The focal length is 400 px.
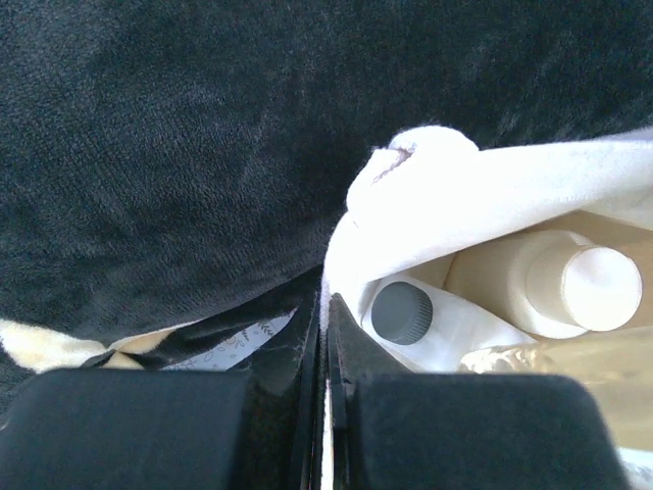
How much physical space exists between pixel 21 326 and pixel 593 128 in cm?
29.9

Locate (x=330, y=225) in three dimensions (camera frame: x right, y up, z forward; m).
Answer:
(0.000, 0.013, 0.199)

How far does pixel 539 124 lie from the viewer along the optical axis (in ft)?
0.645

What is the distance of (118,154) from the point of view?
0.138 metres

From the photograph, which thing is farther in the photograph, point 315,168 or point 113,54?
point 315,168

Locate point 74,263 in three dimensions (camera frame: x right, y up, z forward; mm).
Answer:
(-103, -5, 159)

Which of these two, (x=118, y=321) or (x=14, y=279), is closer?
(x=14, y=279)

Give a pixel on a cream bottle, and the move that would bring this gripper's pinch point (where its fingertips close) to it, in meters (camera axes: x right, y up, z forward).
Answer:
(551,286), offset (0.124, -0.001, 0.065)

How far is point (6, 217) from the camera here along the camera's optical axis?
0.139 meters

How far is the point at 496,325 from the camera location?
0.784ft

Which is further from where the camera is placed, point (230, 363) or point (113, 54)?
point (230, 363)

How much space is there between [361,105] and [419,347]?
13.4cm

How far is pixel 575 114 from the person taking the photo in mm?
200

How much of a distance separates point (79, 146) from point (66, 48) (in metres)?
0.030

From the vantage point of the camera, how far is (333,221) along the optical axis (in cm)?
19.6

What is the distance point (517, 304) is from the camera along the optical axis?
0.786 feet

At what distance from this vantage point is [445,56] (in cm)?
15.5

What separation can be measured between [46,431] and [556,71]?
21.4 cm
